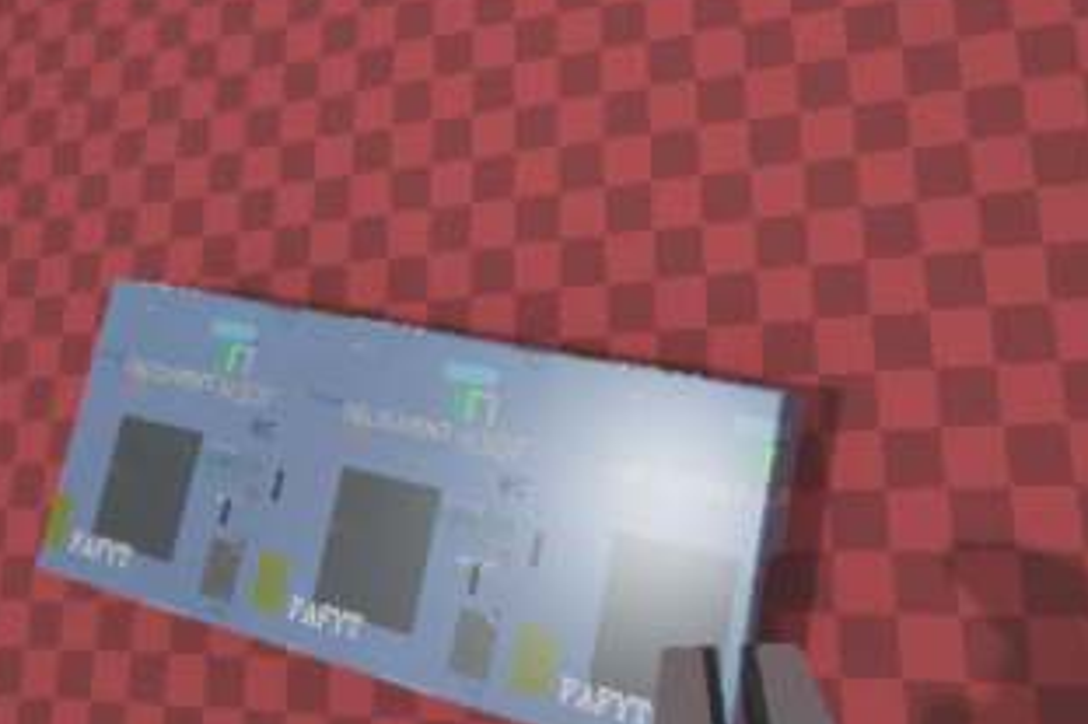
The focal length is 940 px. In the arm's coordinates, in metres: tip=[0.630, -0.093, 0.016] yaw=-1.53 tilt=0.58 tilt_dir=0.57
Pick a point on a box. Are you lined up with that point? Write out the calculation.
Box: pixel (432, 505)
Where the gripper would land: (829, 568)
Error right in the picture ≈ -0.083 m
Error up in the picture ≈ 0.015 m
Picture right, in the arm's axes = (cos(yaw), sin(yaw)) = (cos(-1.53), sin(-1.53)) = (0.041, -0.999)
Picture up, in the arm's axes = (-sin(yaw), cos(yaw)) = (0.999, 0.041)
Move = error right * picture right + error up * picture up = -0.083 * (0.041, -0.999) + 0.015 * (0.999, 0.041) = (0.012, 0.084) m
Goal = tip + move = (0.630, -0.093) + (0.012, 0.084) = (0.642, -0.009) m
Length of the move = sqrt(0.012^2 + 0.084^2) = 0.085 m
Lined up (within 0.02 m)? 0.085 >= 0.02, so no
